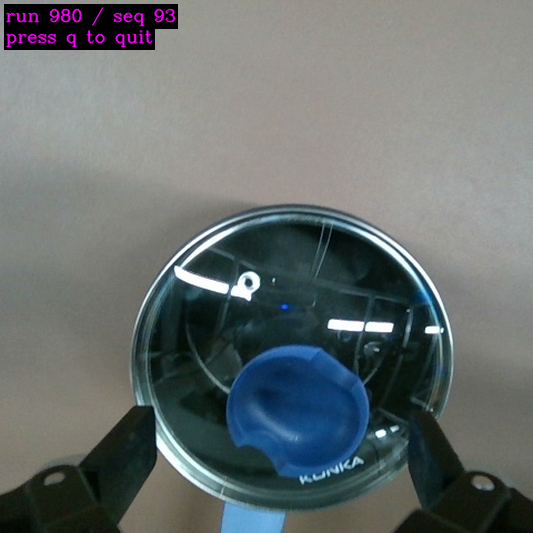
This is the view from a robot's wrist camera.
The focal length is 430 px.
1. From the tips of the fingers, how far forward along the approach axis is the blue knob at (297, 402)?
22 mm
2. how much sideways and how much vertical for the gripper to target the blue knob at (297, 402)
5 mm right; 4 mm up
